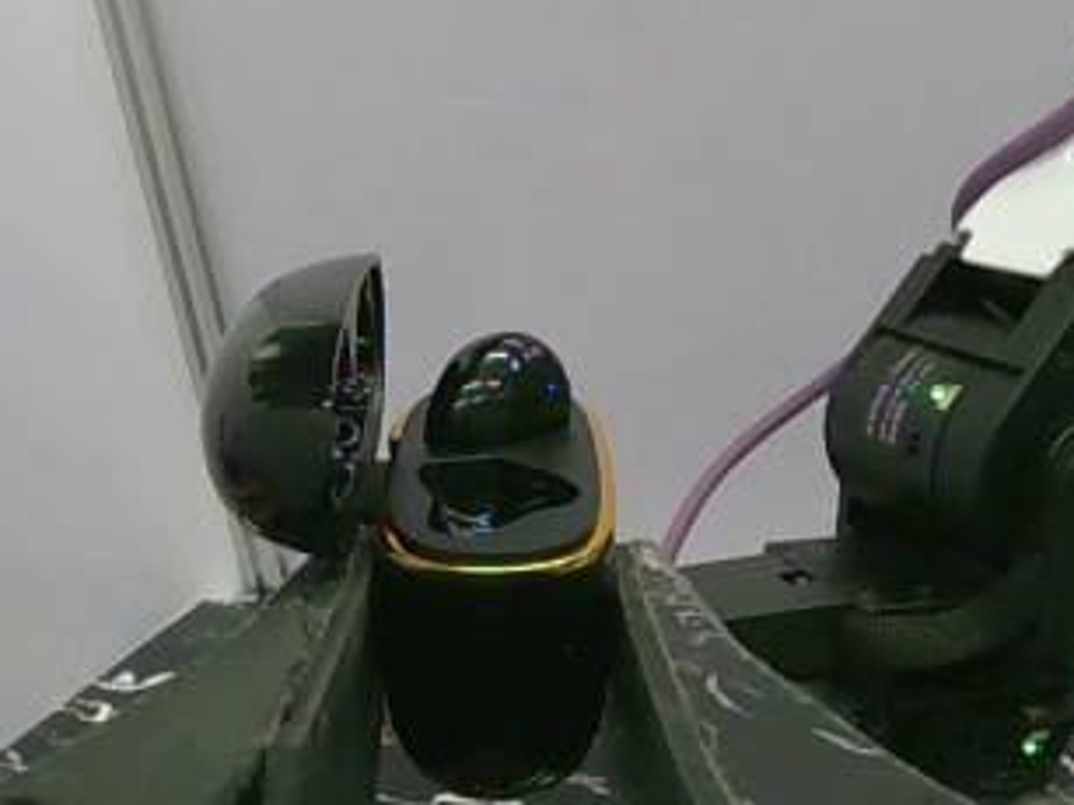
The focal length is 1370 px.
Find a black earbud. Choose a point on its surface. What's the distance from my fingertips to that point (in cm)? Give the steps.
Where the fingertips would meet: pixel (491, 575), depth ≈ 14.9 cm
Black earbud: pixel (498, 393), depth ≈ 14.0 cm
Forward = object depth − fingertip depth = 14.0 − 14.9 = -0.9 cm
Right of the fingertips ≈ 0.1 cm
Down from the fingertips ≈ -2.0 cm
Distance = √(forward² + right² + down²) = √((-0.9)² + 0.1² + (-2.0)²) = 2.2 cm
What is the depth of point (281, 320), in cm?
12.7
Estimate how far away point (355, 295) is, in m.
0.131
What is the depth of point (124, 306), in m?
0.978
